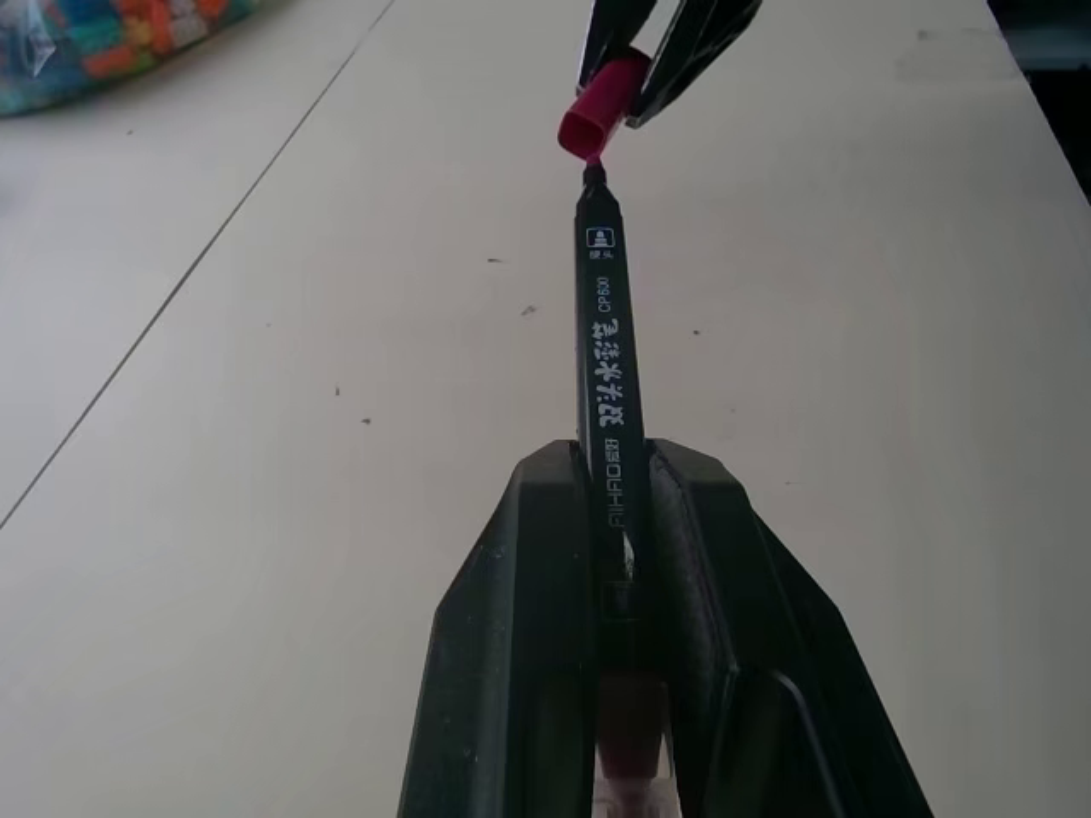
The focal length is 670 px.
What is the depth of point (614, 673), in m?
0.075
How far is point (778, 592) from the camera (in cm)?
6.4
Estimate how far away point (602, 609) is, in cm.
7.8
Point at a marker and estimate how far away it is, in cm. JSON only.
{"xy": [600, 343], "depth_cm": 9.9}
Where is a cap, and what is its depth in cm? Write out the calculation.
Position in the image: (600, 113)
Edges: (582, 88), (625, 115)
Apparent span = √((625 - 582)² + (115 - 88)²) = 51 px
Real span ≈ 1.0 cm
Depth = focal length × real span / apparent span = 670 × 1.0 / 51 = 13.1 cm
